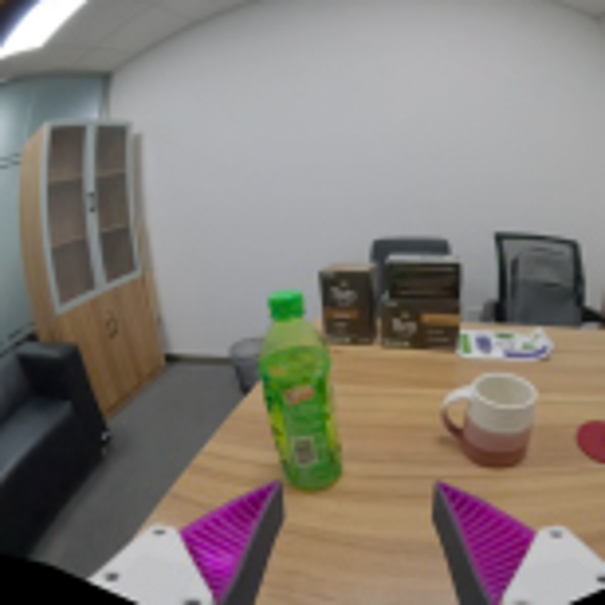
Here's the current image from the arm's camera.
Is pixel (516, 119) more distant from the camera than 0.8 metres? Answer yes or no. Yes.
Find the distance between the office chair near (540, 276) and the camera. Use a full sentence. The range from the camera to the office chair near (540, 276) is 1.091 metres.
Locate the green bottle and estimate the distance from the camera (m). (300, 398), 0.275 metres
camera to the white mug distance pls
Use a full sentence. The z-distance from the camera to the white mug is 0.278 metres.
Point to the wooden cabinet, then give the depth in m. (96, 245), 1.894 metres
